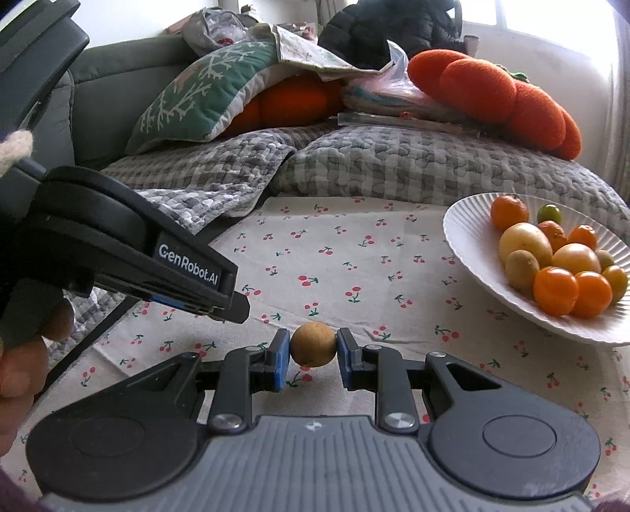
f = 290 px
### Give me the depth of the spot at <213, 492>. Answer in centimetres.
The depth is 3.6 centimetres.

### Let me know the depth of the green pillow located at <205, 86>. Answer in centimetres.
39.5 centimetres from the camera.

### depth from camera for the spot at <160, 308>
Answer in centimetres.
22.3 centimetres, roughly.

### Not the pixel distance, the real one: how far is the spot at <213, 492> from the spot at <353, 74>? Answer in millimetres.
Close to 641 millimetres.

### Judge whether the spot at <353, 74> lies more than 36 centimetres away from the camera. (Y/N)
Y

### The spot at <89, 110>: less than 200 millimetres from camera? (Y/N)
N

